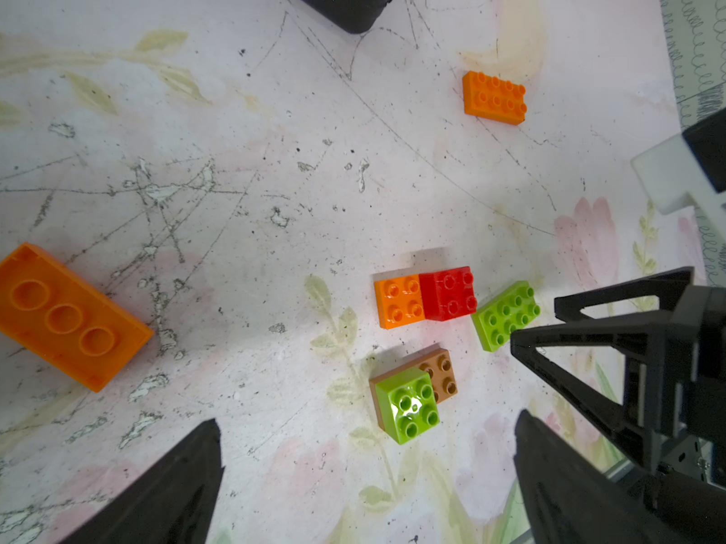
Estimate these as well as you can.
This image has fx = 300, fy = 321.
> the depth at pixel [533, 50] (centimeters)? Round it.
Around 30 cm.
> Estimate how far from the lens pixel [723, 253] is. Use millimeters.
I'd estimate 456 mm.
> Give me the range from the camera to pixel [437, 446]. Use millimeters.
It's roughly 231 mm from the lens.
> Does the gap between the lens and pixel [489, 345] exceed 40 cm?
No.
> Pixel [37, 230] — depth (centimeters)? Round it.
Around 15 cm.
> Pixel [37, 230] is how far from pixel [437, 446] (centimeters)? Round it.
Around 27 cm, point to point.
